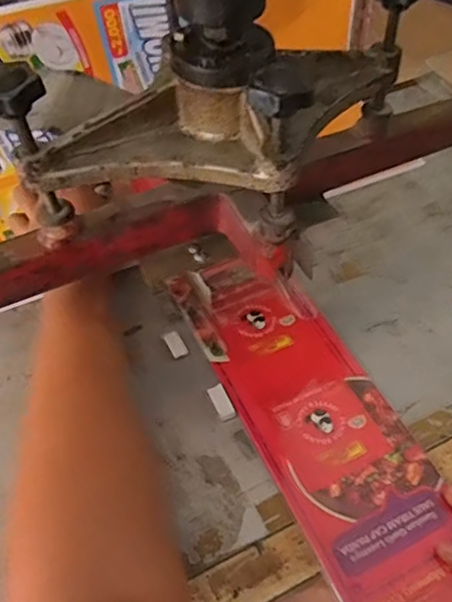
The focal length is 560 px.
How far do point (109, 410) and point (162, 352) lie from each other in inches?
4.40

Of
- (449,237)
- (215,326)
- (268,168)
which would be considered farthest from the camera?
(449,237)

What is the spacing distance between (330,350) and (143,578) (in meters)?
0.236

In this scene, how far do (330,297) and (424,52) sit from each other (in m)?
0.442

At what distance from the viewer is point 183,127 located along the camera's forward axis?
342mm

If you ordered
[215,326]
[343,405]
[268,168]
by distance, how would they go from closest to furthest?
[268,168]
[343,405]
[215,326]

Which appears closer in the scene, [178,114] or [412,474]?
[178,114]

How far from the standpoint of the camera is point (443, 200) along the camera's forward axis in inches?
22.09

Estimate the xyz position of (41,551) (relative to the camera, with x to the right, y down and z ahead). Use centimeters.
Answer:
(-9.0, 12.2, 26.9)

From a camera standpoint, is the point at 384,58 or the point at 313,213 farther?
the point at 313,213

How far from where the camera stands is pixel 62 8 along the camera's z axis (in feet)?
1.731

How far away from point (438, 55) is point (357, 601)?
67.1 cm

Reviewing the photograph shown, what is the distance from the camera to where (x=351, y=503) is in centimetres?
36.5

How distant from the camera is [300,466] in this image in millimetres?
384

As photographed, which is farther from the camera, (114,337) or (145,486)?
(114,337)

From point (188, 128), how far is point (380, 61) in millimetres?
143

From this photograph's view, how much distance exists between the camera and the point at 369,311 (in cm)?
47.7

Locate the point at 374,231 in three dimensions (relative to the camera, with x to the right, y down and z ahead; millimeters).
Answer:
(145, -67, 542)

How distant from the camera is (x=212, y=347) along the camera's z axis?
0.455 m

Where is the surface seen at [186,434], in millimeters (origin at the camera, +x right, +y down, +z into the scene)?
(-29, 100, 412)

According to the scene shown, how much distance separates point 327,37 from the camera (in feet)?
2.113

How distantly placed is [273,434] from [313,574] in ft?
0.324

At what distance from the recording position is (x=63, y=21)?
53.8cm
